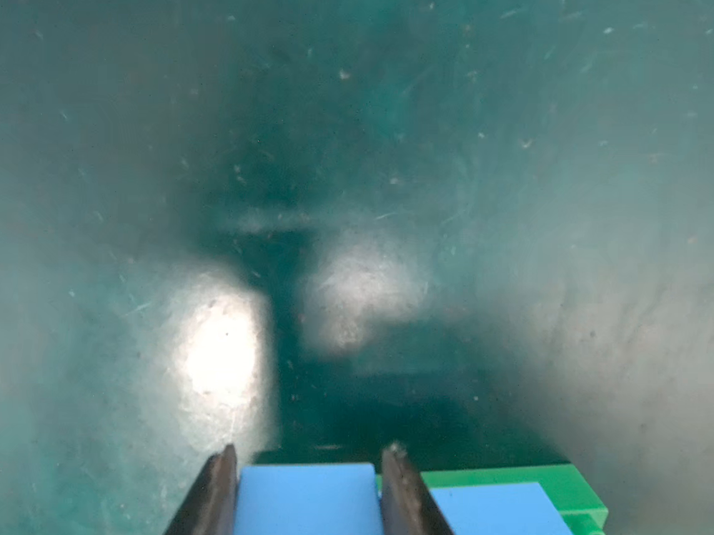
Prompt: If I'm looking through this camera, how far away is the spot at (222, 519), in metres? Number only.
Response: 0.082

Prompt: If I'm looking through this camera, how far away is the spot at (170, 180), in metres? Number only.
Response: 0.107

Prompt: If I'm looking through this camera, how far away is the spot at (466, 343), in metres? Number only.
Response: 0.147

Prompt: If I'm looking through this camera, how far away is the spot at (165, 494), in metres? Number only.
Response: 0.147

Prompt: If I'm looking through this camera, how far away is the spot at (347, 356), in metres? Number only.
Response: 0.139

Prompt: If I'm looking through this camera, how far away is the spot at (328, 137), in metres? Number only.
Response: 0.112

